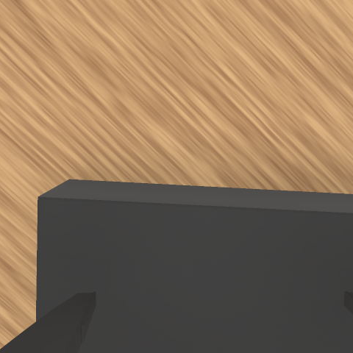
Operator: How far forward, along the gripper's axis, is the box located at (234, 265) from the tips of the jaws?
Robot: Approx. 0.3 inches
